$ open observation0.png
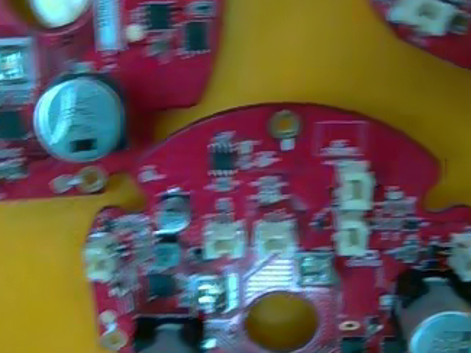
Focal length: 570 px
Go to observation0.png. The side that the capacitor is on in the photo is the left.
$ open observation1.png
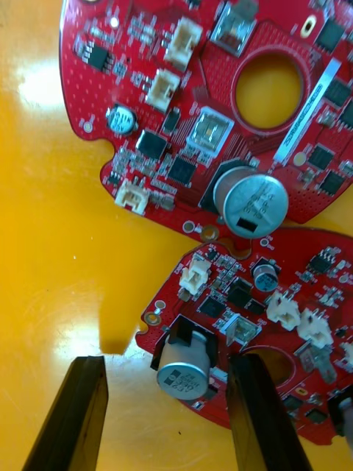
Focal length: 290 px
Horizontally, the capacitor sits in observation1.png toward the right.
